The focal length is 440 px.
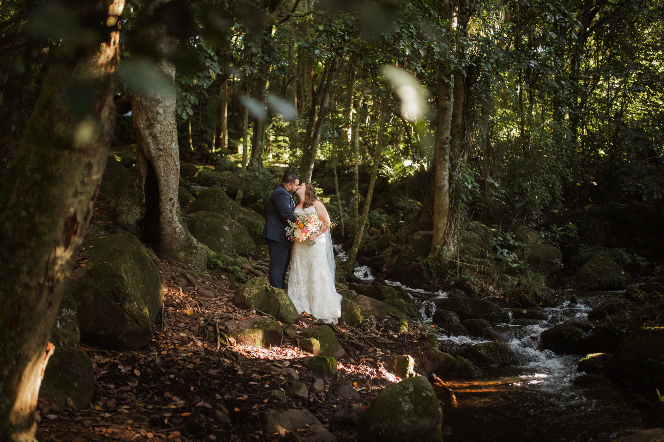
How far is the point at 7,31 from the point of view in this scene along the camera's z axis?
3.61m

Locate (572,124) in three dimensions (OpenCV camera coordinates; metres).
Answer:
(8.54, -3.41, 15.73)

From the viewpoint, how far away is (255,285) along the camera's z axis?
661 centimetres

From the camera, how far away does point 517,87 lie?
1367 centimetres

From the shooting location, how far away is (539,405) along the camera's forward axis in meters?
5.76

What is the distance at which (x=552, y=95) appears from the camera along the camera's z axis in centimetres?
1241

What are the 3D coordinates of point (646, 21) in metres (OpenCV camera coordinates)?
(10.49, -6.66, 14.78)

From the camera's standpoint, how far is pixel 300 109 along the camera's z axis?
20.3 m

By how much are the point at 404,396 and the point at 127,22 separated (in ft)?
12.8

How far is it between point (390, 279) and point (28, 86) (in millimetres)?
10691

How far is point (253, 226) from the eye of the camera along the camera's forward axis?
11.6 metres

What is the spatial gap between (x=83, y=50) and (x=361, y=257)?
1386cm

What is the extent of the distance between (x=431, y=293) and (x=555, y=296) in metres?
3.19

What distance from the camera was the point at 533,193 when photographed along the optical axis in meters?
13.8

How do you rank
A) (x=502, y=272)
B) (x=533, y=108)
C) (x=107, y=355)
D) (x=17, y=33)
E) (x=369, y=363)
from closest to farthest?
(x=17, y=33) → (x=107, y=355) → (x=369, y=363) → (x=502, y=272) → (x=533, y=108)

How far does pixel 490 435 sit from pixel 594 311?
5984 millimetres

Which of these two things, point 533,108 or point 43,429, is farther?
point 533,108

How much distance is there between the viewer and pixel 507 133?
1398 centimetres

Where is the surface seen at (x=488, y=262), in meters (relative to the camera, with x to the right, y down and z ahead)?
(4.37, 1.15, 12.38)

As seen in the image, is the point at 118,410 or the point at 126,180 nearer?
the point at 118,410

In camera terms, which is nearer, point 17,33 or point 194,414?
point 17,33

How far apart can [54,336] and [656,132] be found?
16.5 meters

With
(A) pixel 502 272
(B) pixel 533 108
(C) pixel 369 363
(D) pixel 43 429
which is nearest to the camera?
(D) pixel 43 429
